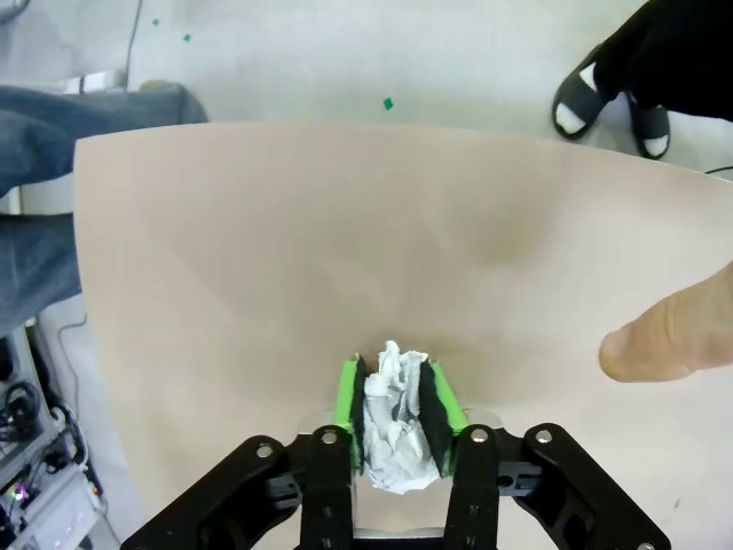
* **the spot at (328, 135) z distance from camera:** 13.2cm
* **closer to viewer the spot at (253, 301) vs the spot at (310, 499):** the spot at (310, 499)
* **range the spot at (42, 190) to the white paper ball seen at (397, 430):** 160.0cm
* **spatial distance the spot at (577, 117) to the spot at (368, 116):** 49.4cm
* **estimated depth of the white paper ball seen at (397, 430):** 13.7cm
* **the spot at (368, 116) behind the spot at (575, 508) (depth):** 86.5cm
